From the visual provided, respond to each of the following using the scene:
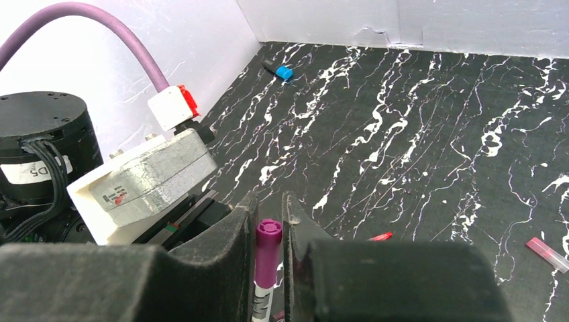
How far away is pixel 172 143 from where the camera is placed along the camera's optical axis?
12.4cm

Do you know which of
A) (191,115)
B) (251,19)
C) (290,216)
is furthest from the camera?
(251,19)

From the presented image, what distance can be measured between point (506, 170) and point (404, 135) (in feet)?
0.467

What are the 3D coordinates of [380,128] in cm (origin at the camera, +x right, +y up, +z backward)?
(16.0, 5.9, -48.6)

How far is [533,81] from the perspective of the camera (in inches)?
16.91

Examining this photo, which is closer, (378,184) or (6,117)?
(6,117)

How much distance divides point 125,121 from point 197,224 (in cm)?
52.8

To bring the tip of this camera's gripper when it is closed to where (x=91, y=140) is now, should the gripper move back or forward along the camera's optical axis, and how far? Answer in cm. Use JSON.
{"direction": "forward", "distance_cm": 2.4}

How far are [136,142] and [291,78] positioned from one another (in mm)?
368

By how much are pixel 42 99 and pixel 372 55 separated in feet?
1.854

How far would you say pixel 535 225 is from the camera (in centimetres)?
33.0

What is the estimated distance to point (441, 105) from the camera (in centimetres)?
46.6

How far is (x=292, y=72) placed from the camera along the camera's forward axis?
2.171 feet

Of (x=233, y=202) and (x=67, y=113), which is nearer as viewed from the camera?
(x=67, y=113)

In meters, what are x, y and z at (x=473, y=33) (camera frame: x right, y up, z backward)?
(0.315, 0.219, -0.481)

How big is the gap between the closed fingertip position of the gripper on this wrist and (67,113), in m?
0.124

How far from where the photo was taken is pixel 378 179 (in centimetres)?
43.6

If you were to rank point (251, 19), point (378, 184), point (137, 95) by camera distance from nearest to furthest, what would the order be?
point (378, 184), point (137, 95), point (251, 19)

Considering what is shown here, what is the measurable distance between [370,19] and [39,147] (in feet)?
1.925

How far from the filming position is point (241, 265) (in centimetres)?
8.3

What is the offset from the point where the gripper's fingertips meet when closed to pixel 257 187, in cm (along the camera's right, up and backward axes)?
(-4.1, -2.4, -36.7)

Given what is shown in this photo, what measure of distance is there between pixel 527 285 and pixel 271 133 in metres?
0.438

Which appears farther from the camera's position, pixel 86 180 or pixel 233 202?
pixel 233 202

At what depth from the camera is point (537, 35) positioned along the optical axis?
1.422 feet

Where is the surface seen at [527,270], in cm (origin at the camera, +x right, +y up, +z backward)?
(26.2, -11.4, -31.1)

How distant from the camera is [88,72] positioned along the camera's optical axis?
0.528m

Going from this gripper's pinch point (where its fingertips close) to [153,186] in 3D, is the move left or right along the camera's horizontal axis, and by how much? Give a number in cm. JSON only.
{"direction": "left", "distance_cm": 4.3}
